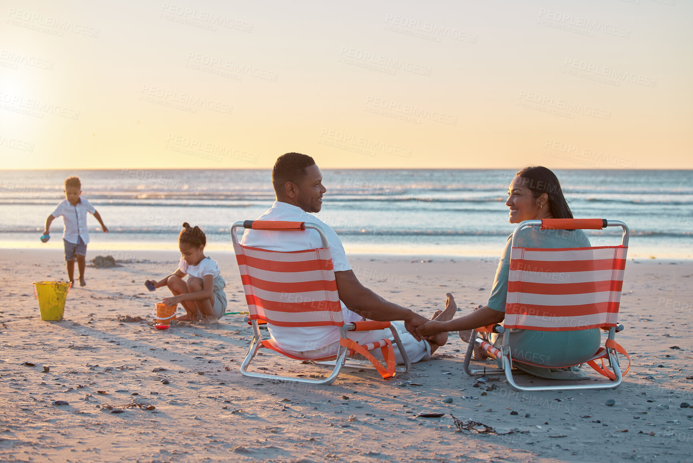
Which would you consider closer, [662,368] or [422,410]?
[422,410]

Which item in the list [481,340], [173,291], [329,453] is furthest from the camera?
[173,291]

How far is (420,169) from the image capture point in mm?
79750

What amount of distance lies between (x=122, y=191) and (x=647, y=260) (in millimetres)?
32770

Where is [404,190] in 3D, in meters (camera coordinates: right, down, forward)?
(3.72, -2.64, 36.75)

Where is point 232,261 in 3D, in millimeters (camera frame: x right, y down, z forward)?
(-2105, 556, 10609)

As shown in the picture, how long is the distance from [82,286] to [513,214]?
6.45 metres

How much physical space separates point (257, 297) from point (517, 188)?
6.15ft

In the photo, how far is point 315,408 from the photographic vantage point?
3385 millimetres

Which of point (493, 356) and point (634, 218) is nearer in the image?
point (493, 356)

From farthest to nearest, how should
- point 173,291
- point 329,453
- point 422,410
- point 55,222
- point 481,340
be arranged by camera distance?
point 55,222
point 173,291
point 481,340
point 422,410
point 329,453

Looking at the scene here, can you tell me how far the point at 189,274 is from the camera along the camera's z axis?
219 inches

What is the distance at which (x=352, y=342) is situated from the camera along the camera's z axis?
365 cm

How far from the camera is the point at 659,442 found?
2.83 m

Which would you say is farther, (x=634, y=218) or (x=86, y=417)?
(x=634, y=218)

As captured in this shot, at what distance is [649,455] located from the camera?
2686 mm

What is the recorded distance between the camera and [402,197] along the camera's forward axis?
3014cm

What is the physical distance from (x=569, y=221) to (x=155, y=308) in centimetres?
472

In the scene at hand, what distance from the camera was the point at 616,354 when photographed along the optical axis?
4.35m

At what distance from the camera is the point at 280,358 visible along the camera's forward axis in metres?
4.67

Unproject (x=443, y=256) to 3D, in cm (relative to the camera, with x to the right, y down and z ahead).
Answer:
(196, 51, 1154)

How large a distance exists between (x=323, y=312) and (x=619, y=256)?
187 centimetres

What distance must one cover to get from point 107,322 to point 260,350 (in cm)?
188
